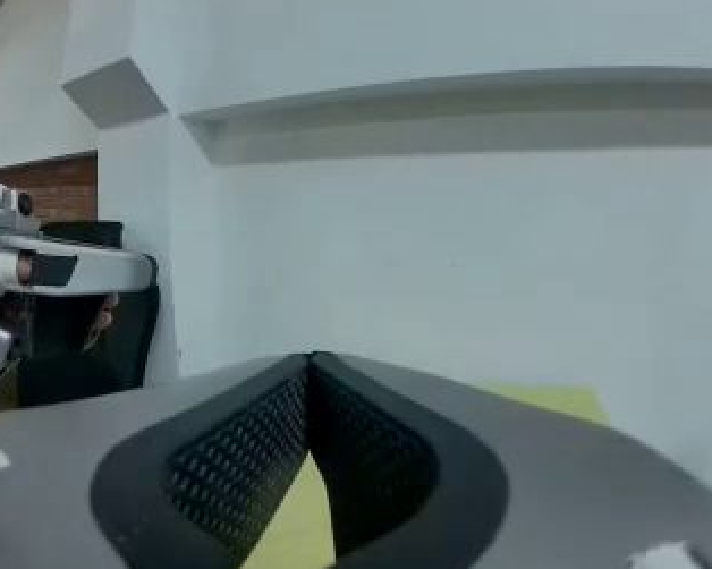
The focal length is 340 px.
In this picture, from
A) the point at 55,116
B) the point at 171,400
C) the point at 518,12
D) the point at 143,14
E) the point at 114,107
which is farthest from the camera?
the point at 55,116

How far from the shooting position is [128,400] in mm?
76

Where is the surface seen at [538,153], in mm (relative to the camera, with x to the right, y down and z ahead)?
(454, -297, 745)

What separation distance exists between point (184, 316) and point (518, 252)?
0.97 m

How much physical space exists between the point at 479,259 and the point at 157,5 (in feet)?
3.80

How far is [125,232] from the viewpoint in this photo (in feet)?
3.20

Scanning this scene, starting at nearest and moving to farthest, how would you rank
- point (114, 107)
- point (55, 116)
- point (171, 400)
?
point (171, 400) → point (114, 107) → point (55, 116)

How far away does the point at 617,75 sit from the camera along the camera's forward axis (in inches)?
22.20

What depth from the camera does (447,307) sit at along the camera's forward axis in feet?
3.00

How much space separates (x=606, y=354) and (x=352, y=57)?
3.200ft

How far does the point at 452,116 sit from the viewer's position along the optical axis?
781 mm

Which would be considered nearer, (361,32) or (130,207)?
(361,32)

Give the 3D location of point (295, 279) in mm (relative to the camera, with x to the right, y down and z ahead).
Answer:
(-181, -10, 1038)

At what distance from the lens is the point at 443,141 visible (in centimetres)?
80.7

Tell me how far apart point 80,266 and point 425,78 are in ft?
2.33

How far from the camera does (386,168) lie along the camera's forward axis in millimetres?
870

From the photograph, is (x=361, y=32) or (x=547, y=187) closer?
(x=361, y=32)

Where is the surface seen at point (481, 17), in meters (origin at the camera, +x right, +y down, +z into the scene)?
(0.288, -0.545, 0.561)

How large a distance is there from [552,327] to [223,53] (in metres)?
1.15

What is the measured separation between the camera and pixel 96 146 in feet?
3.38

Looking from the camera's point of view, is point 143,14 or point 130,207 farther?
point 130,207

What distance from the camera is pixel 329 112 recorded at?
0.87 metres

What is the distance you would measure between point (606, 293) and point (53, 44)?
2.43 m
